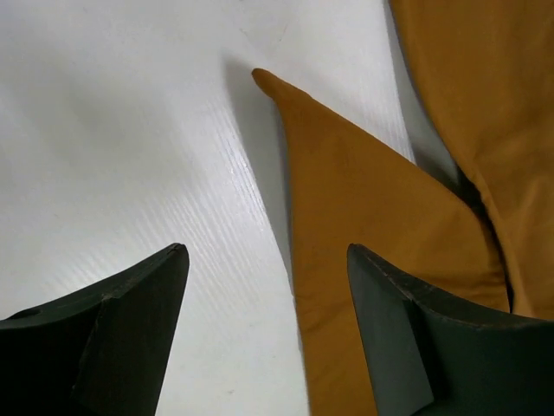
Question: Quick one: depth of pixel column 390, row 312 in centimetres? Digits only.
Answer: 9

Question: Which has more distance from the camera: pixel column 383, row 230 or pixel column 245, row 124?
Answer: pixel column 383, row 230

Question: Length of the straight line joining pixel column 477, row 164 and pixel column 390, row 312 in centimetres? Digits only.
Answer: 27

Question: Can you tell me which is farther away, pixel column 477, row 164 or pixel column 175, row 365?
Answer: pixel column 477, row 164

